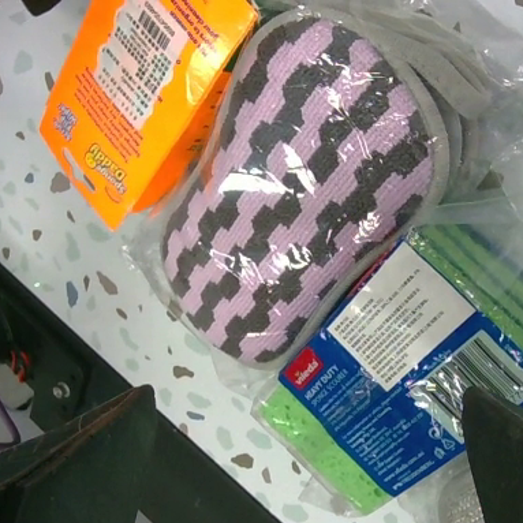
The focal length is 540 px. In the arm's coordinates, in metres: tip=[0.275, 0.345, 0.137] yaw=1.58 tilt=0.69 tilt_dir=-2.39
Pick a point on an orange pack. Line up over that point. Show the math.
Orange pack: pixel (133, 103)
Where the gripper would land: (392, 327)
Offset right in the picture ≈ -0.129 m
Offset up in the picture ≈ 0.078 m
Picture right, in the arm's axes = (cos(yaw), sin(yaw)) = (cos(1.58), sin(1.58)) = (-0.009, 1.000)
Picture up, in the arm's axes = (-sin(yaw), cos(yaw)) = (-1.000, -0.009)
Move = offset right × picture right + offset up × picture up = -0.129 × (-0.009, 1.000) + 0.078 × (-1.000, -0.009) = (-0.077, -0.130) m
Target = tip + move = (0.275, 0.345) + (-0.077, -0.130) = (0.198, 0.215) m
Length of the move = √((-0.077)² + (-0.130)²) = 0.151 m
Lined up before the move (within 0.02 m)? 0.151 ≥ 0.02, so no
